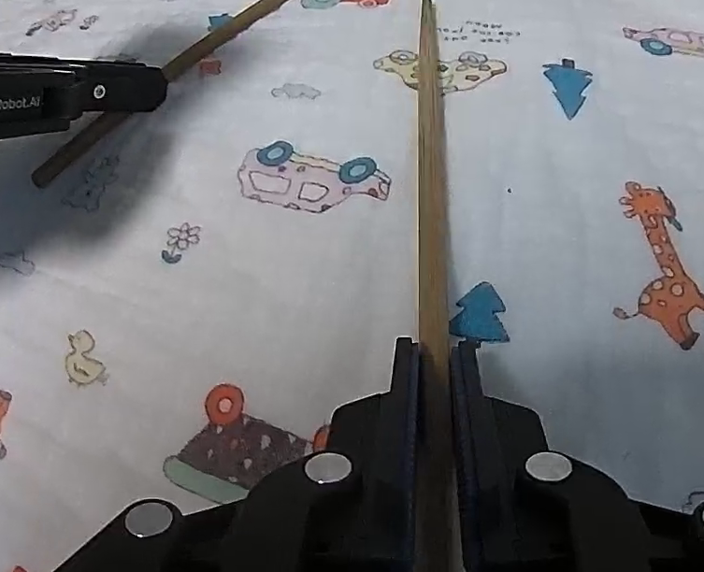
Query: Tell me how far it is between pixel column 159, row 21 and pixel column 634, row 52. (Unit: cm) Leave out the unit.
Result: 24.1
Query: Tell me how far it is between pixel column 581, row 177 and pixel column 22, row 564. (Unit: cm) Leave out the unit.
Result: 19.0
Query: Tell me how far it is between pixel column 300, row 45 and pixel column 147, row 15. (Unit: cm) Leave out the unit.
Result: 12.2
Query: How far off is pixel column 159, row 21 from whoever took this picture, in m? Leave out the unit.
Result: 0.279
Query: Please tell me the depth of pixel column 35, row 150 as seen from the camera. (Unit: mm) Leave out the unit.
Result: 225
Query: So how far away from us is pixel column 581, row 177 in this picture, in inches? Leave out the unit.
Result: 6.3
